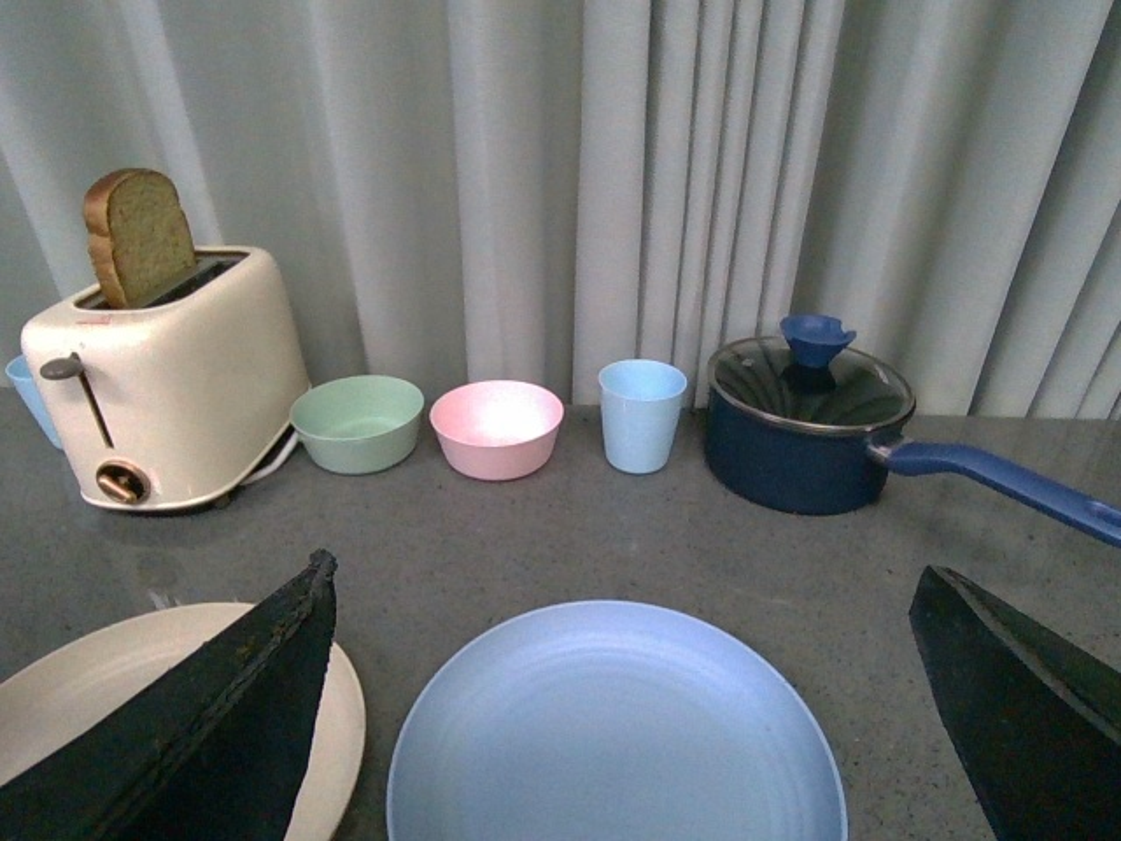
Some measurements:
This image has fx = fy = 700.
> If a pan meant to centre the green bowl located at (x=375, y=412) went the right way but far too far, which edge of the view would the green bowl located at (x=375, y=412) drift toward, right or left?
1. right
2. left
1
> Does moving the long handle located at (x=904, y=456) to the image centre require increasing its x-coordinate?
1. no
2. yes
1
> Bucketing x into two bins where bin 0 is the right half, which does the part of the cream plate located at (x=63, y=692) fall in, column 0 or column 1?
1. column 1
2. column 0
1
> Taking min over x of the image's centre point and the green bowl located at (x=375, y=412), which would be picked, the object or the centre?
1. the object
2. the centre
1
